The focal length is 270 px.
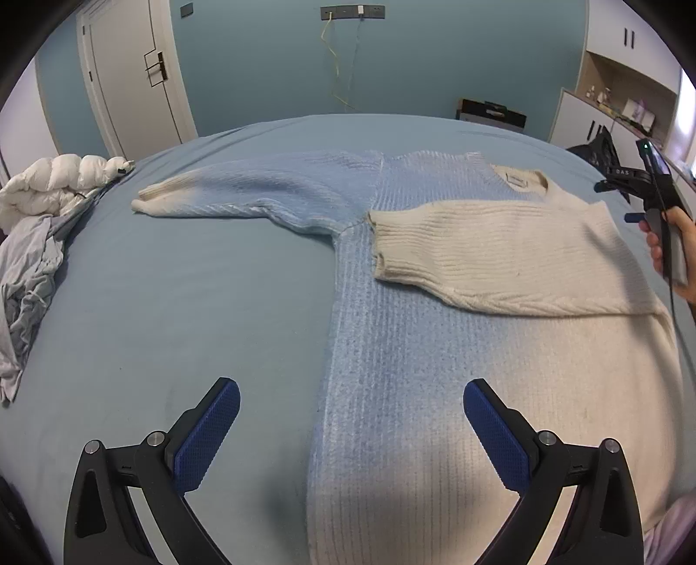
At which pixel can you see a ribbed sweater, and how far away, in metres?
(435, 347), 0.221 metres

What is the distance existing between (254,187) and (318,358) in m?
0.290

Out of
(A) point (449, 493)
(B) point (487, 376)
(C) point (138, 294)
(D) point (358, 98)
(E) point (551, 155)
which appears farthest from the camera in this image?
(D) point (358, 98)

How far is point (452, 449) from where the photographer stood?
6.76 inches

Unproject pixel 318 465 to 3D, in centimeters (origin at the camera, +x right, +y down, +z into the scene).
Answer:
(-2.4, 11.8, 16.5)

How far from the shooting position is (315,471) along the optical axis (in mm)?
164

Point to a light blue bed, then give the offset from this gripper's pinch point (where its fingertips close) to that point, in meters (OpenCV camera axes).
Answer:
[195, 304], offset (-0.175, -0.030, 0.133)

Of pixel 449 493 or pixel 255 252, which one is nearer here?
pixel 449 493

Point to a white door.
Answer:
(130,74)

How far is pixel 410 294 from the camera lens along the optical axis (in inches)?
9.85

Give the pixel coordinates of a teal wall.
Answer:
(413, 56)

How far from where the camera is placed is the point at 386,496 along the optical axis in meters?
0.153

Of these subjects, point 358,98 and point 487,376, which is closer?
point 487,376

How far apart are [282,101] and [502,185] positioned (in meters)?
1.663

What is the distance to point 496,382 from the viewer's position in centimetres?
20.1

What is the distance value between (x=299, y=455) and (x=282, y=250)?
0.221m

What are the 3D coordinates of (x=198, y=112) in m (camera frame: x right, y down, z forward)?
(-1.141, -1.396, 1.366)

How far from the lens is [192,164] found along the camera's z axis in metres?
0.513

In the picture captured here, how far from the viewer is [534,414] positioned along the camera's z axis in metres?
0.181

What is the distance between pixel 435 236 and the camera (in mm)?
295

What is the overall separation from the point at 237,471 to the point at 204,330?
14.4 cm
